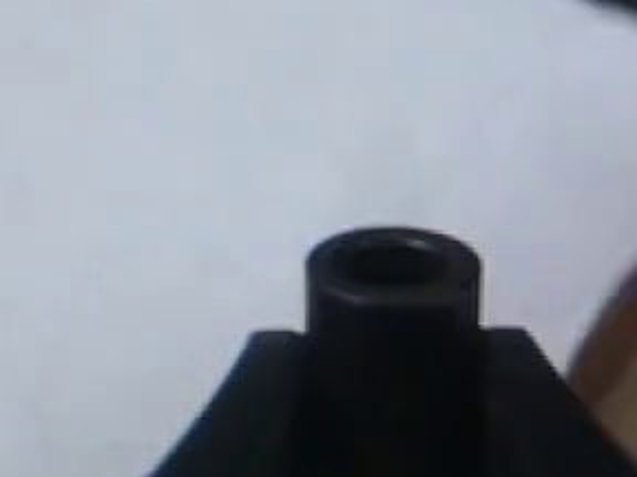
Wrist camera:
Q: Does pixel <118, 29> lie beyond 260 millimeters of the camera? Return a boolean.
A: True
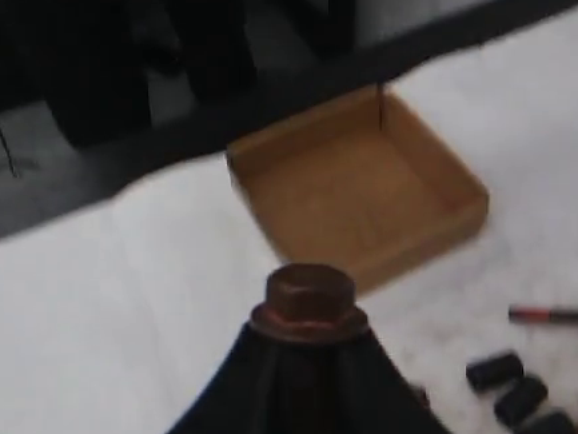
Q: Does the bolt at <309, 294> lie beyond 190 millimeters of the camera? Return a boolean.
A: False
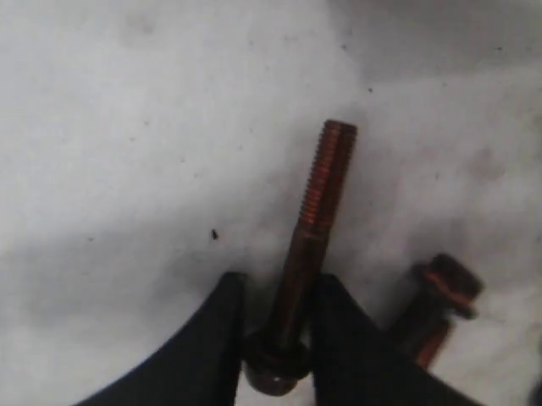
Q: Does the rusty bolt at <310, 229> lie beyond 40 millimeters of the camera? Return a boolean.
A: True
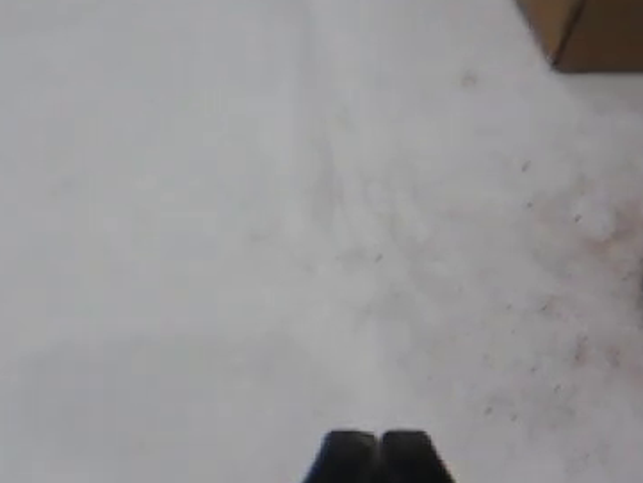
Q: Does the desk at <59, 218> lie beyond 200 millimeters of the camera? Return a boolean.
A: True
